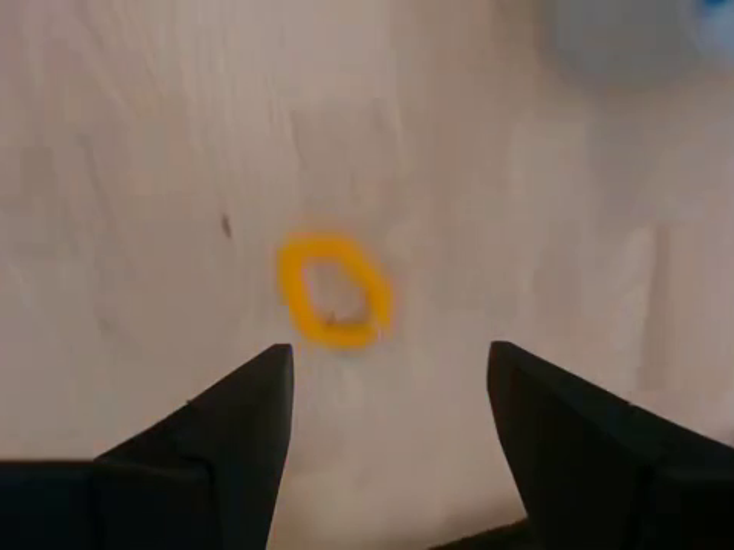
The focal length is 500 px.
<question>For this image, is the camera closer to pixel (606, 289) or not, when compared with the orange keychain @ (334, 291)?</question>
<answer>no</answer>
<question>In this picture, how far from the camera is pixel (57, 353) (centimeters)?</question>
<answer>Estimated at 19.6cm.</answer>
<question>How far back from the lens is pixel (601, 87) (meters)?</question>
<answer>The camera is 0.237m from pixel (601, 87).</answer>
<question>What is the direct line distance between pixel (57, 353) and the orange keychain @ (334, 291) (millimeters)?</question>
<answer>Just about 119mm.</answer>
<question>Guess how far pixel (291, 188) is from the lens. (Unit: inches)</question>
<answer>Close to 8.2in.</answer>
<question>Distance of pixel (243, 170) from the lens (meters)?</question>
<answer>Its depth is about 0.202m.</answer>
